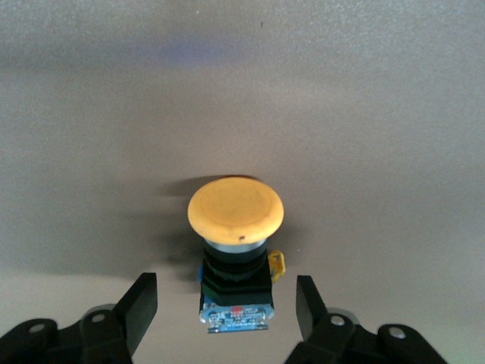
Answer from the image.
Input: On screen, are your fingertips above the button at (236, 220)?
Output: no
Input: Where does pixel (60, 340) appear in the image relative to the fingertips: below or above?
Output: below
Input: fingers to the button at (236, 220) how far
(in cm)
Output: 7.6
